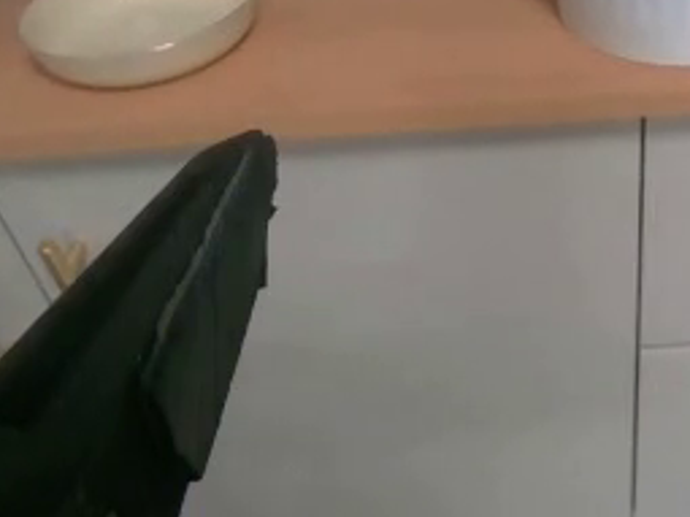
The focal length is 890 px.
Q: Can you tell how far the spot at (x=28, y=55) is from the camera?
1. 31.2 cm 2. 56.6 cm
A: 2
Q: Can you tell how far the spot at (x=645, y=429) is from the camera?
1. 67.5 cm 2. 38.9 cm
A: 1
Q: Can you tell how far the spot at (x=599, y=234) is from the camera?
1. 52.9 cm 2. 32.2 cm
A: 1
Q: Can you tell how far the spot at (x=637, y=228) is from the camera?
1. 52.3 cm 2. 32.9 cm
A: 1
